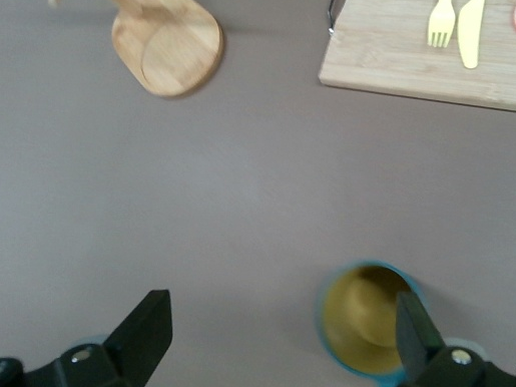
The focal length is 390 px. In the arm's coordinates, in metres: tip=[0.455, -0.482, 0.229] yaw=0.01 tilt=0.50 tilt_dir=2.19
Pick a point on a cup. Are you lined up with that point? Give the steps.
Cup: at (357, 299)
Spot straight below the gripper: (368, 301)
Offset right in the image ~ -0.011 m
Offset up in the image ~ 0.002 m
Image right, in the arm's axes = (cos(yaw), sin(yaw)) = (cos(0.01), sin(0.01)) = (1.000, 0.010)
Image up, in the arm's axes = (-sin(yaw), cos(yaw)) = (-0.010, 1.000)
Move = offset right * image right + offset up * image up = -0.011 * (1.000, 0.010) + 0.002 * (-0.010, 1.000) = (-0.011, 0.002) m
Goal = tip + move = (0.455, -0.482) + (-0.011, 0.002) = (0.444, -0.480) m
Distance to move = sqrt((-0.011)**2 + 0.002**2) = 0.011 m
Lined up (within 0.02 m)? 0.011 < 0.02, so yes
